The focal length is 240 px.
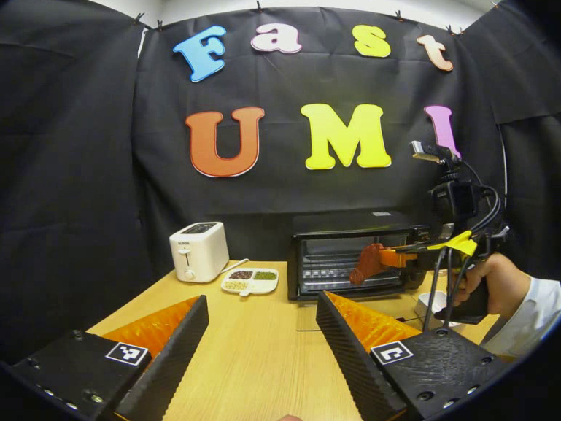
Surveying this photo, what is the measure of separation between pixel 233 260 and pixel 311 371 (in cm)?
58.8

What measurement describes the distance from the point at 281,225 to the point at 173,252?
1.305ft

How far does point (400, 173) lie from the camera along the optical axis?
0.81 meters

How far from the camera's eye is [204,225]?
2.414 ft

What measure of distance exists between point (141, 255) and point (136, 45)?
43.81 inches

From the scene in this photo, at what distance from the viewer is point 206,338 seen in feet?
1.25

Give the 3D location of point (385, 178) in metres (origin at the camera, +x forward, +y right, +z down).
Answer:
(0.819, 0.402, -0.133)

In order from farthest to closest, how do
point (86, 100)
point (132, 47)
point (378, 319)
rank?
point (132, 47), point (86, 100), point (378, 319)

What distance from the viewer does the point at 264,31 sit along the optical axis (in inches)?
29.45

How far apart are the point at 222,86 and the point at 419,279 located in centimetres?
99.0

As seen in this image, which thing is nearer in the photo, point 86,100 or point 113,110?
point 86,100

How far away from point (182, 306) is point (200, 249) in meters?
0.50

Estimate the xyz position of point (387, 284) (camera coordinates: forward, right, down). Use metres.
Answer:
(0.488, 0.253, 0.200)

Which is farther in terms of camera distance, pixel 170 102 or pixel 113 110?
pixel 170 102

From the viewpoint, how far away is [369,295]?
0.49 metres

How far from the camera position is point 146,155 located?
80.6 centimetres

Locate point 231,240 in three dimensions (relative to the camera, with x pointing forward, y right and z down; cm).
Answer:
(85.4, -18.2, 12.9)

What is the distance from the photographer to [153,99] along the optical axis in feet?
2.55

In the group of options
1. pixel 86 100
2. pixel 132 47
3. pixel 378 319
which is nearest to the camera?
pixel 378 319

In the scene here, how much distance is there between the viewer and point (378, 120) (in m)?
0.81

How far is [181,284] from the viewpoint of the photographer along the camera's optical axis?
605 millimetres

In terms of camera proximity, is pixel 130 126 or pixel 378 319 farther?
pixel 130 126

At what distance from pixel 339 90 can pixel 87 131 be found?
0.99 metres
